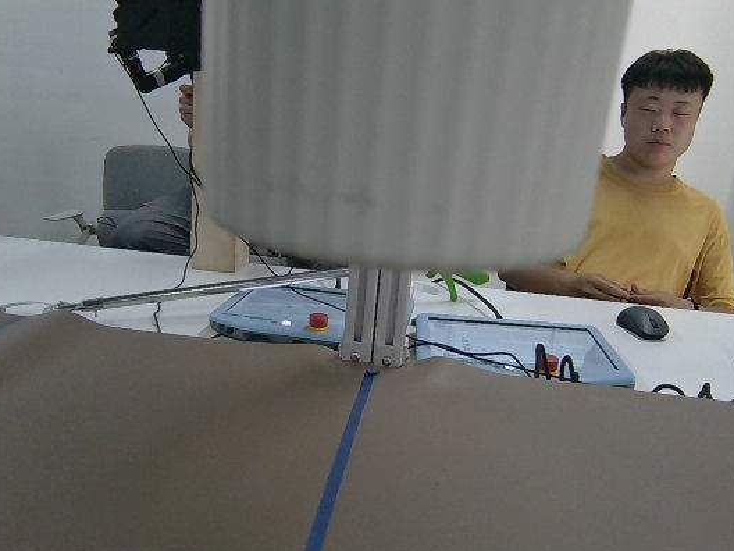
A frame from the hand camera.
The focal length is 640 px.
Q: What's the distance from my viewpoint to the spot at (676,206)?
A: 60.6 in
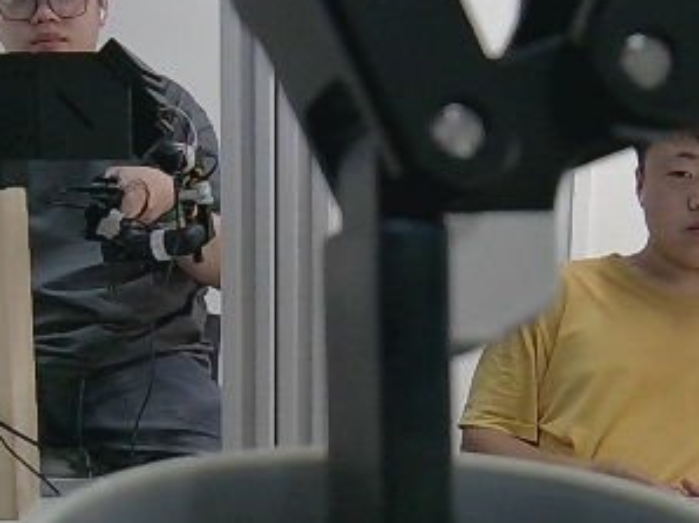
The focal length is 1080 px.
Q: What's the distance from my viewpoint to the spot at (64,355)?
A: 63.0 in
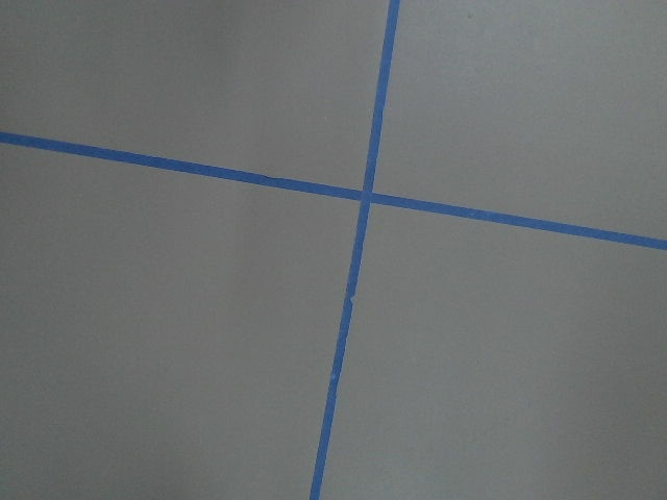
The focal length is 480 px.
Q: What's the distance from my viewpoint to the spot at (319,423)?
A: 19.5 in
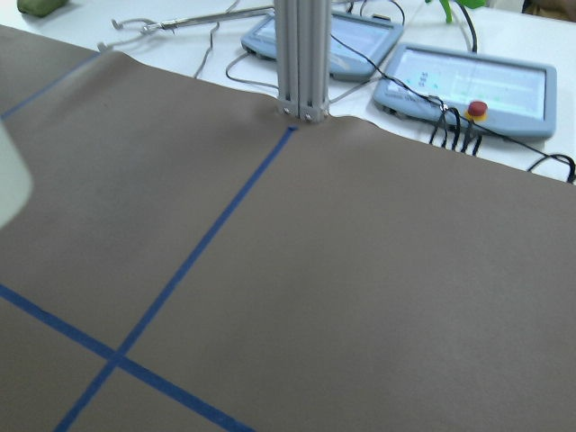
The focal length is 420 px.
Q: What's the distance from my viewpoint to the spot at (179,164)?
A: 20.7 in
